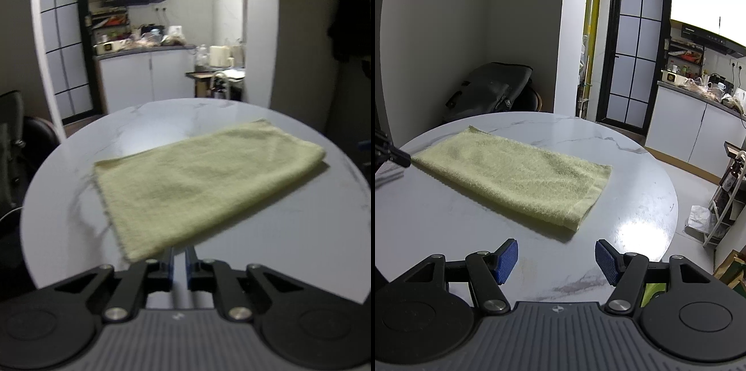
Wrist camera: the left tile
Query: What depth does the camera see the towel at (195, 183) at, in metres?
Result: The depth is 0.248 m.
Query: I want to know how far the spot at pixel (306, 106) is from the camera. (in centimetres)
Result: Estimated at 130.7 cm.
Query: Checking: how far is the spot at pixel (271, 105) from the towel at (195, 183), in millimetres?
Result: Just about 1146 mm.
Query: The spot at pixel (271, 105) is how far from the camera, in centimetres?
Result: About 114.8 cm.
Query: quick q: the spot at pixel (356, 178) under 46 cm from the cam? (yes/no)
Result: yes
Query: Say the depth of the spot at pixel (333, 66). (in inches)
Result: 46.3 in from the camera.
